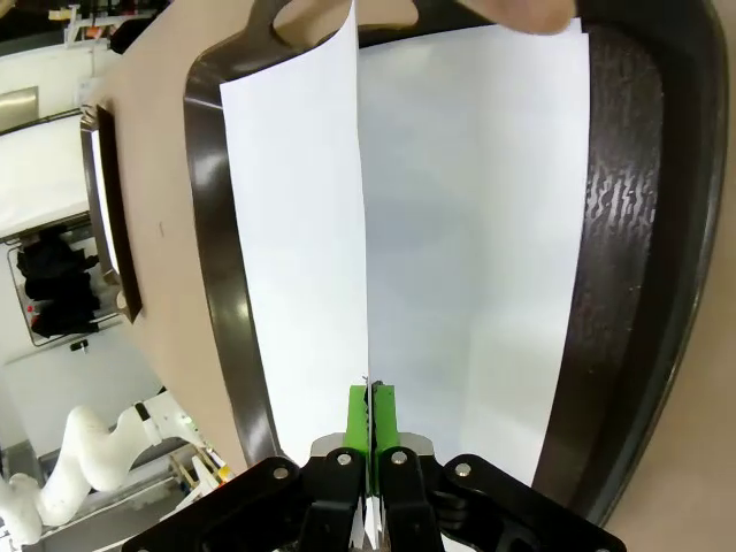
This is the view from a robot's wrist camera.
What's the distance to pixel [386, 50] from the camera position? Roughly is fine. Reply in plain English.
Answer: The camera's distance to pixel [386, 50] comes out to 15 cm.
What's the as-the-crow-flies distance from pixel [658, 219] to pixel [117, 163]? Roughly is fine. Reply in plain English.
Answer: The distance separating pixel [658, 219] and pixel [117, 163] is roughly 69 cm.
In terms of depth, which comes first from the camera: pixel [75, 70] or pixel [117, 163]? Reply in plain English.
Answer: Of pixel [75, 70] and pixel [117, 163], the camera is closer to pixel [117, 163].
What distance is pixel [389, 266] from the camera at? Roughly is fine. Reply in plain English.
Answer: The depth of pixel [389, 266] is 18 cm.
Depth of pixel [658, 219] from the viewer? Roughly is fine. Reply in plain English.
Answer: In camera coordinates, pixel [658, 219] has a depth of 10 cm.
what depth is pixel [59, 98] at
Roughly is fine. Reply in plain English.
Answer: Looking through the camera, pixel [59, 98] is about 282 cm away.
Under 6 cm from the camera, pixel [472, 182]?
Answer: no
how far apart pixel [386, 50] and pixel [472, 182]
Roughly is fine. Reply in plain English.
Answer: The straight-line distance between pixel [386, 50] and pixel [472, 182] is 6 cm.
